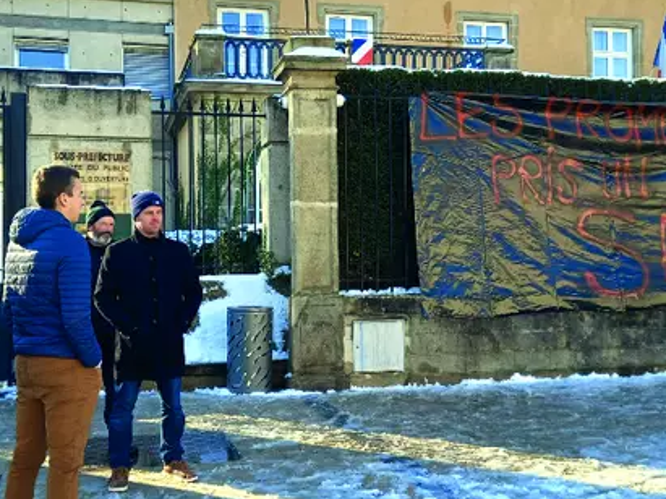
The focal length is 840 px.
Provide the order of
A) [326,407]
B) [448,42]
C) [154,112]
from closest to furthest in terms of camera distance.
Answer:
[326,407], [154,112], [448,42]

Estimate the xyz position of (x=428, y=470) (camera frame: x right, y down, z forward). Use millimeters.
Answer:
(641, 1484, 5642)

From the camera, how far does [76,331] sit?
3707mm

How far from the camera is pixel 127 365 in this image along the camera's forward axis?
5.27m

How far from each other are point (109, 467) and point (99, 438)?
1011 millimetres

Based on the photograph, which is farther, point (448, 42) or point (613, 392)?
point (448, 42)

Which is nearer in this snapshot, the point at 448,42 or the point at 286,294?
the point at 286,294

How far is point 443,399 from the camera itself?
27.1 ft

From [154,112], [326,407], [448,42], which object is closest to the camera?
[326,407]

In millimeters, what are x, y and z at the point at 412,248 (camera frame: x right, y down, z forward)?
(903, -10, 9547)

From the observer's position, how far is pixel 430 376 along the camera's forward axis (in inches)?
358

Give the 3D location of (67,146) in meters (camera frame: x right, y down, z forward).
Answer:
(-2.89, -1.12, 9.07)

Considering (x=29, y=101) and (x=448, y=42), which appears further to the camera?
(x=448, y=42)

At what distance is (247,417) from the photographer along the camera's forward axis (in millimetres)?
7510

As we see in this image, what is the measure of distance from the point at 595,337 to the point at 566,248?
3.46ft

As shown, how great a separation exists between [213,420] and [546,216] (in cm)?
446

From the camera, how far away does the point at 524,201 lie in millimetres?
9388

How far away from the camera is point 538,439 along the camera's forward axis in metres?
6.52

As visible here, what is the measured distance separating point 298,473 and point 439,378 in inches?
149

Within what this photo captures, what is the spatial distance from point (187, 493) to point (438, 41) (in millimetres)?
18010

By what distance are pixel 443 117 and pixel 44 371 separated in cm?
641

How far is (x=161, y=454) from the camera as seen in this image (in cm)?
601

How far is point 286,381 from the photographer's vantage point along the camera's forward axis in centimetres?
893
